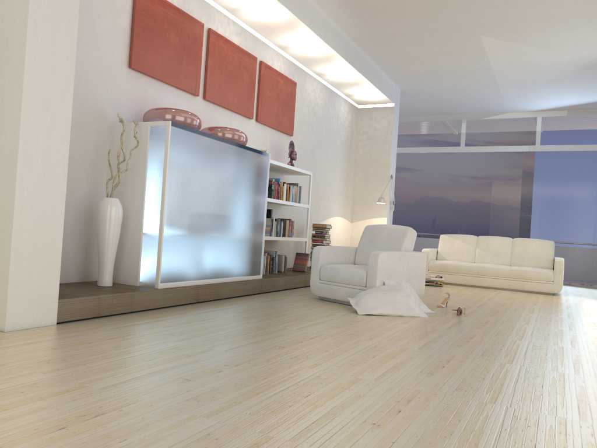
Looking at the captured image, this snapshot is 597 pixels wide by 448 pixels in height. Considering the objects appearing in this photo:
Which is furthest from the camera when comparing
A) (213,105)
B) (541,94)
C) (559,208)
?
(559,208)

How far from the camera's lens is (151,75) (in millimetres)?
4962

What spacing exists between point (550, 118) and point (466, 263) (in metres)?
4.76

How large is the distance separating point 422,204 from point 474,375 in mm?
14400

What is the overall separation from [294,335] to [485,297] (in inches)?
165

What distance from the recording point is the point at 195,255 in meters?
4.67

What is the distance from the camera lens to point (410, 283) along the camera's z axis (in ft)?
17.5

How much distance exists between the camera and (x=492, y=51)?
771 cm

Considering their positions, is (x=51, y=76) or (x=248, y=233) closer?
(x=51, y=76)

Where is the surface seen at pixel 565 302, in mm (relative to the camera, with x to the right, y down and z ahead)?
(3584, 1054, 6946)

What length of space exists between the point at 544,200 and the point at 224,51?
7.88 meters

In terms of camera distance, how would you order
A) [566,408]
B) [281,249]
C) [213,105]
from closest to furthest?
[566,408] < [213,105] < [281,249]

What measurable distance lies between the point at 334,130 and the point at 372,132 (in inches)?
44.6

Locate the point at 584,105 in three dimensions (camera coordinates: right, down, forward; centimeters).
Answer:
(566, -235, 1023)

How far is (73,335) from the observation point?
122 inches

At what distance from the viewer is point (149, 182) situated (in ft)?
14.3

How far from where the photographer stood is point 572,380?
2821 millimetres

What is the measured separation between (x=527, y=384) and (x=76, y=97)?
153 inches

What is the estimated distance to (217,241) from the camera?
4963 mm

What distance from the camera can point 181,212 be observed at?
448 centimetres

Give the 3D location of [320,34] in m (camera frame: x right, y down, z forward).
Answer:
(0.28, -2.45, 6.70)

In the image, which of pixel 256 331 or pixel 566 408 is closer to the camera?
pixel 566 408

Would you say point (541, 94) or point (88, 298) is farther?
point (541, 94)
